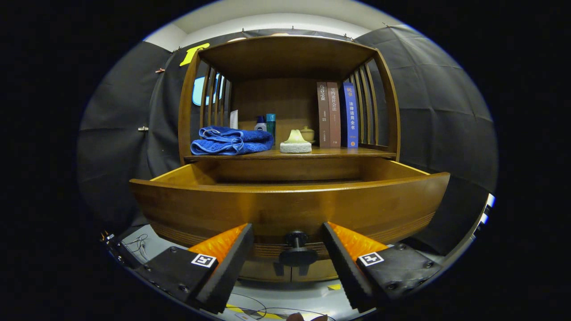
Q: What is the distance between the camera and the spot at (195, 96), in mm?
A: Around 787 mm.
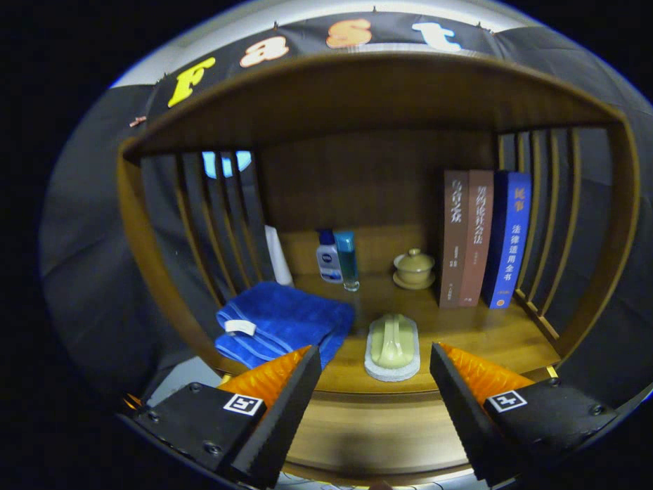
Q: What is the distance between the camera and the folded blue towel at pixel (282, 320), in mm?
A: Around 312 mm.
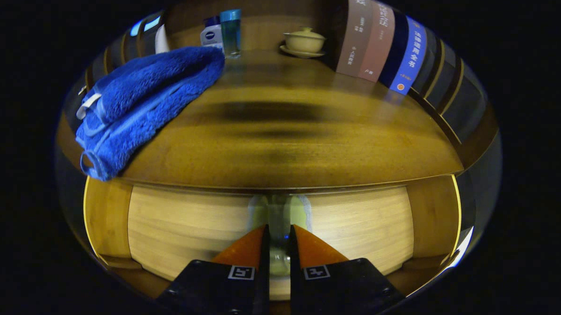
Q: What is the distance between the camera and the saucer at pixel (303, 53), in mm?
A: Around 200 mm.
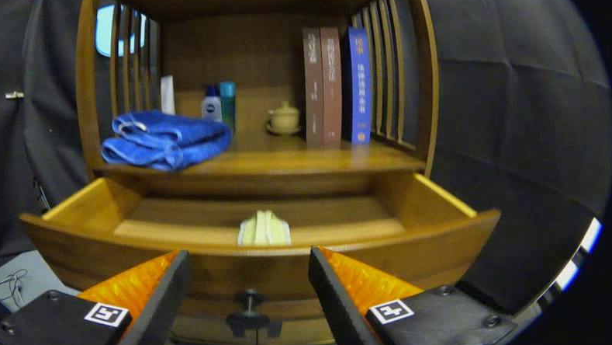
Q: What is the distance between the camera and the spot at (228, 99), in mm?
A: Around 527 mm.
